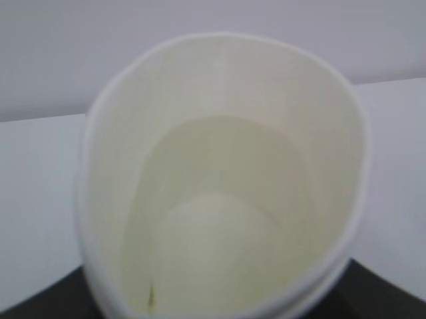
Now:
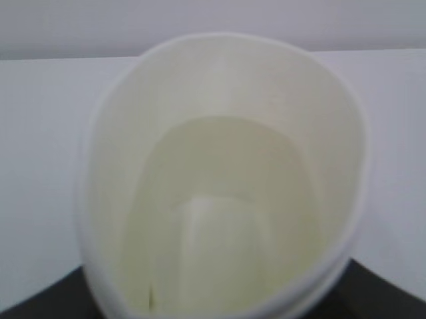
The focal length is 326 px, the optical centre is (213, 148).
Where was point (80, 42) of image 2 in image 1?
[43, 98]
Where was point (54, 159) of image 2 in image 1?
[24, 222]
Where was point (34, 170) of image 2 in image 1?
[7, 235]
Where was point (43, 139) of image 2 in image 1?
[13, 202]
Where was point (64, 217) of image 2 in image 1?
[38, 280]
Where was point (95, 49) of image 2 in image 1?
[58, 103]
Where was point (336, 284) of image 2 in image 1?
on the gripper
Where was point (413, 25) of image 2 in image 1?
[347, 61]
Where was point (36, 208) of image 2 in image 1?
[11, 274]
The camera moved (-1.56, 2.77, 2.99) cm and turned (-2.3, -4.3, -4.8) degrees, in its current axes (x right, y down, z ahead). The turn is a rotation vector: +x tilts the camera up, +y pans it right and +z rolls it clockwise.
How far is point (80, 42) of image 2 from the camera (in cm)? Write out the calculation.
Match in image 1: (43, 98)
Lens distortion: small
Without the rotation = (43, 98) rotated by (2.3, 4.3, 4.8) degrees = (77, 74)
Parallax in y = 74 − 42 = 32 px
Pixels from centre = 74 − 148 = -74 px
Depth = (focal length × move down − pixels from centre × move ahead) ÷ parallax = (326 × 2.77 − (-74) × 2.99) ÷ 32 = (903.02 − (-221.26)) ÷ 32 = 1124.28 ÷ 32 = 35.1 cm
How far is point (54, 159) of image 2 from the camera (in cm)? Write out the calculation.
Match in image 1: (24, 222)
Lens distortion: small
Without the rotation = (24, 222) rotated by (2.3, 4.3, 4.8) degrees = (52, 191)
Parallax in y = 191 − 159 = 32 px
Pixels from centre = 191 − 148 = 43 px
Depth = (focal length × move down − pixels from centre × move ahead) ÷ parallax = (326 × 2.77 − 43 × 2.99) ÷ 32 = (903.02 − 128.57) ÷ 32 = 774.45 ÷ 32 = 24.2 cm
